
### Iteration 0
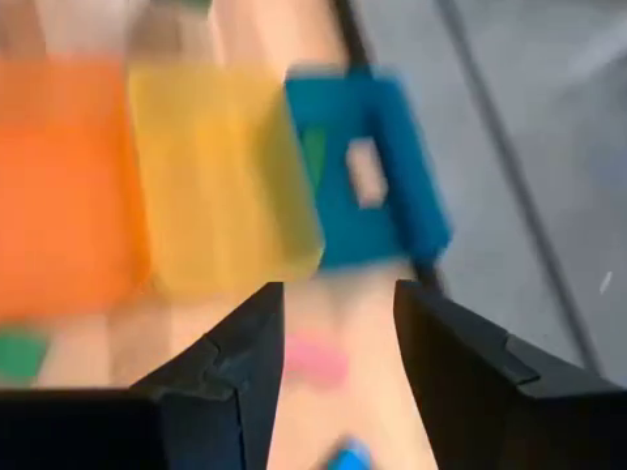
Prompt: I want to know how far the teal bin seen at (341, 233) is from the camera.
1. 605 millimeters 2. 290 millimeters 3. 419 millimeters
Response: 3

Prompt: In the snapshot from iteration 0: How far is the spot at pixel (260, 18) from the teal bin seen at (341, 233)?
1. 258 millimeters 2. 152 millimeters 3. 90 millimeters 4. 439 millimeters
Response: 1

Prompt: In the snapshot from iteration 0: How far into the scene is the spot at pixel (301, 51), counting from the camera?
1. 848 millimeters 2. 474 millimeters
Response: 2


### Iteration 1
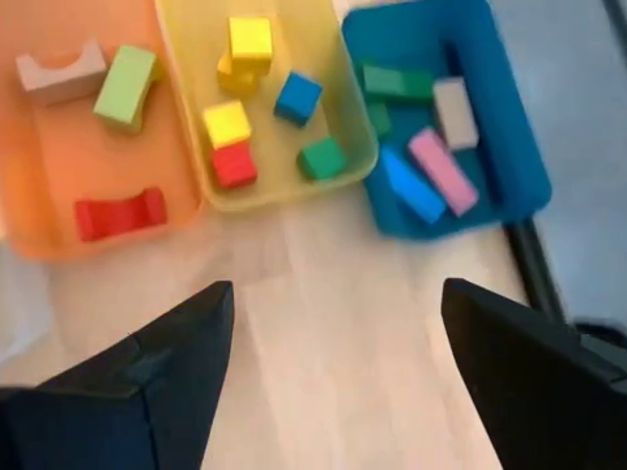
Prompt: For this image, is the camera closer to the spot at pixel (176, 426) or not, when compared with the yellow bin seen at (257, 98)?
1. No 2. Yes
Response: 2

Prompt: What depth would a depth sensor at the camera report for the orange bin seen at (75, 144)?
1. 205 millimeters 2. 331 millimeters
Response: 2

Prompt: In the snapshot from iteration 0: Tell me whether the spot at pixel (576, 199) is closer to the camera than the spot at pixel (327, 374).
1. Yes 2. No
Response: 2


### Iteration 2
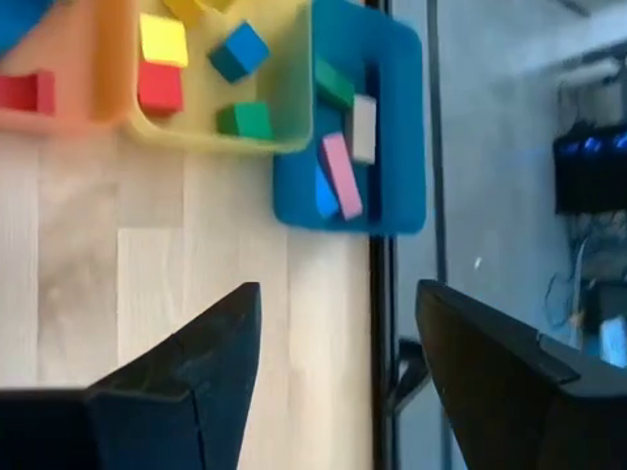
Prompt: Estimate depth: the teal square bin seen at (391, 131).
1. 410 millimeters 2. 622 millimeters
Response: 1

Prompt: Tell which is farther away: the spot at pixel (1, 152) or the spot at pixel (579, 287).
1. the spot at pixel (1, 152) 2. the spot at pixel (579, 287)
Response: 2

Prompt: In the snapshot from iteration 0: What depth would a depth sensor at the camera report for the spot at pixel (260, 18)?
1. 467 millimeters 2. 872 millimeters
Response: 1


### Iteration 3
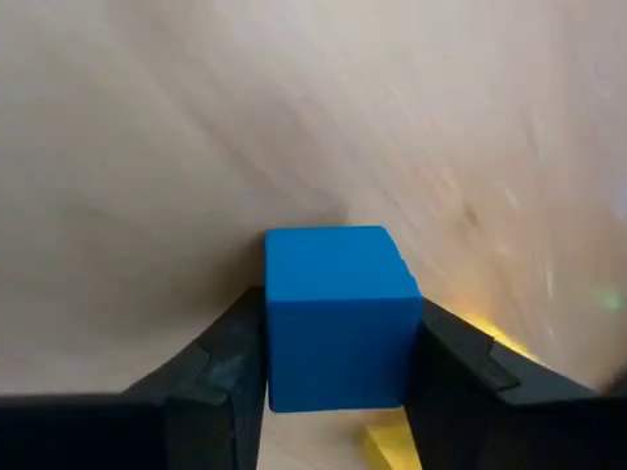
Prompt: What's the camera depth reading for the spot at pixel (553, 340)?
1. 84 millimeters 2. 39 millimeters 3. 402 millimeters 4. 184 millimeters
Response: 4

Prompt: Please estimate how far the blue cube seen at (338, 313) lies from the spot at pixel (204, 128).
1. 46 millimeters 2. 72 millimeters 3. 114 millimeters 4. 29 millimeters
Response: 1

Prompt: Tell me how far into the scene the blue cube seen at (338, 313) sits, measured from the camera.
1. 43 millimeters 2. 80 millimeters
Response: 2

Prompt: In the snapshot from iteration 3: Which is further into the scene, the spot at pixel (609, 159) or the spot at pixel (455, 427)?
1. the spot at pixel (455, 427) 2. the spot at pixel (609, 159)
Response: 2

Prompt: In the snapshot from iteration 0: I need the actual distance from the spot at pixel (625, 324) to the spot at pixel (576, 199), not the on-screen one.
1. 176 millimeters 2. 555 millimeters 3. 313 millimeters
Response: 2

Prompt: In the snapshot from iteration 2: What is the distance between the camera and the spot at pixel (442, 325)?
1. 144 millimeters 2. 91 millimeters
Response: 2

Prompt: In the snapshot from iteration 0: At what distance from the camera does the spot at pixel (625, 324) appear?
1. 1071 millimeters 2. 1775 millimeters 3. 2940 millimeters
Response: 2

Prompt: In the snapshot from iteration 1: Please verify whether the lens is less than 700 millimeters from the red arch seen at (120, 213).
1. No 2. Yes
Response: 2

